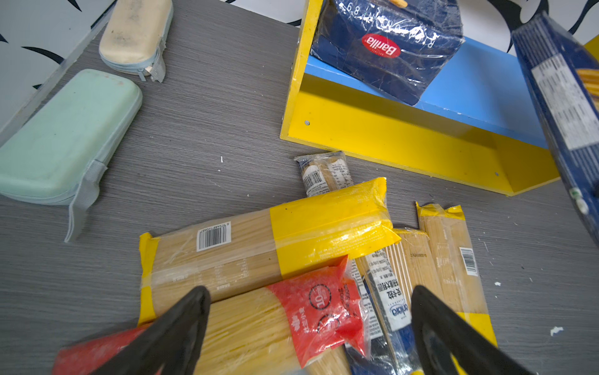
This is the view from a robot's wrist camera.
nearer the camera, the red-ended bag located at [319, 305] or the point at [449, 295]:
red-ended bag located at [319, 305]
